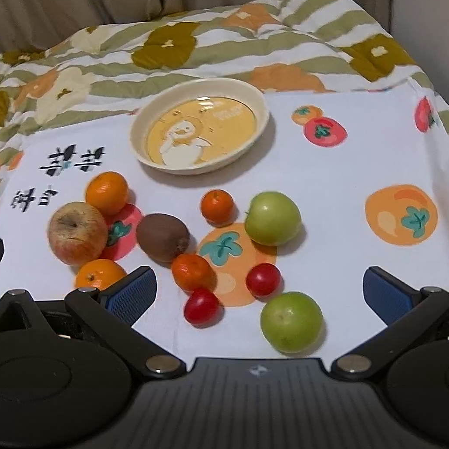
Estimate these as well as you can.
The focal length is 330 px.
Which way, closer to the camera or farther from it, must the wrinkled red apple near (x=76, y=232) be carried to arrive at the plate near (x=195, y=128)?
farther
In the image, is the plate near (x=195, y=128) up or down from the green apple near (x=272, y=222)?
up
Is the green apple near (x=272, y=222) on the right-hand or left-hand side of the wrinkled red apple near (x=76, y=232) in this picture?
right
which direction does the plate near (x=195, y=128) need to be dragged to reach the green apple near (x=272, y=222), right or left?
right
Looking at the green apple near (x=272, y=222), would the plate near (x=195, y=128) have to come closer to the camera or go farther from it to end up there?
closer
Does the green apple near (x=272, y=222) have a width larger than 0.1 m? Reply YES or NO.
NO
